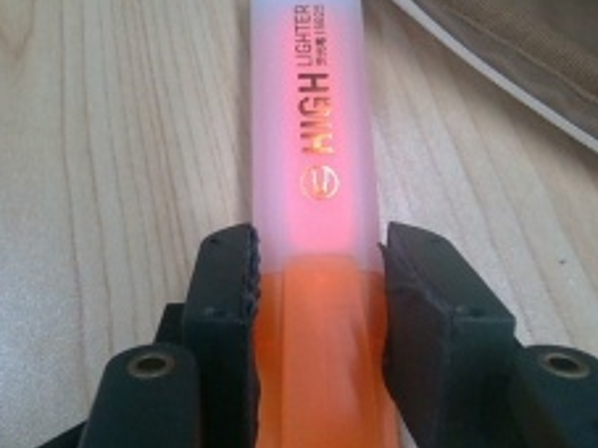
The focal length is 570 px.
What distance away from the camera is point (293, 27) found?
10.8cm

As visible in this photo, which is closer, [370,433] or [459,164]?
[370,433]

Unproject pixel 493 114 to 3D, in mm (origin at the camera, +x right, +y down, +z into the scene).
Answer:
(44, -25, 134)

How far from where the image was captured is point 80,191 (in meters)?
0.121

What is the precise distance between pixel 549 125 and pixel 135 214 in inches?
3.72

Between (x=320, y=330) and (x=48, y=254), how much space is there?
0.065m

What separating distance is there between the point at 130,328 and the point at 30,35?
0.079m

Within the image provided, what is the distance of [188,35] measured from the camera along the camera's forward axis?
13.9 cm

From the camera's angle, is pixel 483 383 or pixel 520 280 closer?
pixel 483 383

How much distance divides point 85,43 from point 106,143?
0.029 meters

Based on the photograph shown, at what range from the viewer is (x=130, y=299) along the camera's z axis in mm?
112

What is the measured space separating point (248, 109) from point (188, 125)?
0.047ft

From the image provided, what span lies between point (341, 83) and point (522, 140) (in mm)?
52

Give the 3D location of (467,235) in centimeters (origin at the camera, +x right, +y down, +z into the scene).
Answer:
(3.5, 0.3, 12.1)

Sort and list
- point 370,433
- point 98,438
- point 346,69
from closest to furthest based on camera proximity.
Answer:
point 98,438 → point 370,433 → point 346,69

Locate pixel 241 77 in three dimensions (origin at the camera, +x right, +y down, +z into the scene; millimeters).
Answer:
(-14, -34, 135)

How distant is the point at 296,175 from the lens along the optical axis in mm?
95

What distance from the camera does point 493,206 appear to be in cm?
12.4

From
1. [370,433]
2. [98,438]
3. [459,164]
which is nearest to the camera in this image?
[98,438]

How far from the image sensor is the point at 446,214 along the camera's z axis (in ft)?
0.404

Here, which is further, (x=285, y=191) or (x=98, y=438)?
(x=285, y=191)

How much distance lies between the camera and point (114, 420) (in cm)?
5.6

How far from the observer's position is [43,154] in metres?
0.124
